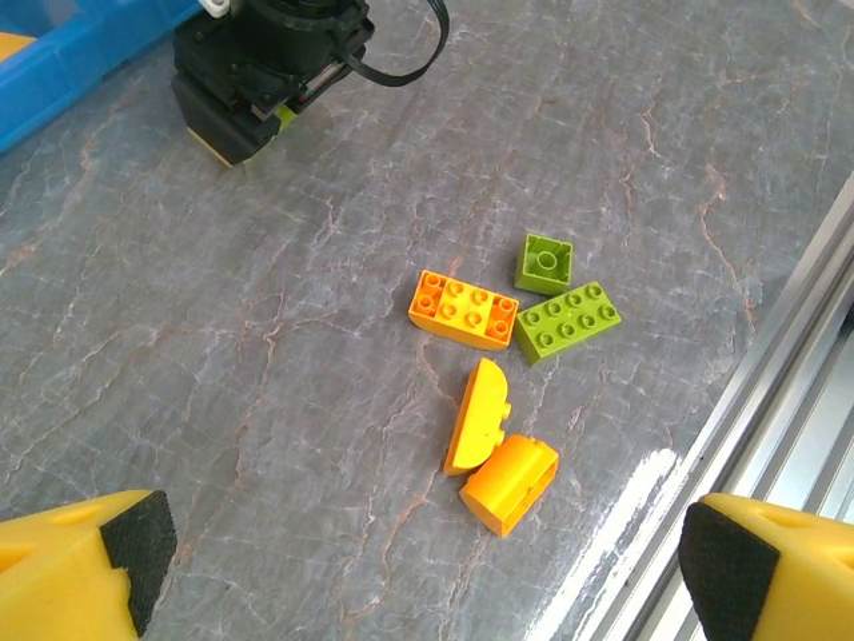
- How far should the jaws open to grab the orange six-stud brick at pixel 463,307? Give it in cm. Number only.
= 3.6
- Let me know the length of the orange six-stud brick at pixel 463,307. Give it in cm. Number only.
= 6.4
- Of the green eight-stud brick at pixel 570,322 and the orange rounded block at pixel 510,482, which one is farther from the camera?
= green eight-stud brick
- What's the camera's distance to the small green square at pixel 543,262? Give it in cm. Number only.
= 35.0
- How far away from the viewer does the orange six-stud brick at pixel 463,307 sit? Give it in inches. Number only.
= 12.7
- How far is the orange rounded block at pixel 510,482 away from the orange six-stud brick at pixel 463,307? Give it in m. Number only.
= 0.108
